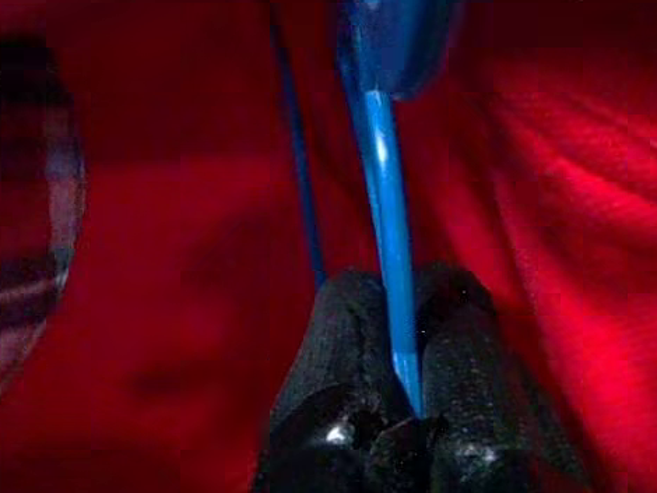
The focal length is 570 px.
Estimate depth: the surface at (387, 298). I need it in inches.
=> 3 inches.
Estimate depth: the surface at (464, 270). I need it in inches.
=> 3 inches.
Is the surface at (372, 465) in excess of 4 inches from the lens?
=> Nope.
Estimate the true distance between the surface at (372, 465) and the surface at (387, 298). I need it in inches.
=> 1 inch.
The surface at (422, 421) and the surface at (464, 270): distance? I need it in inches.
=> 1 inch.
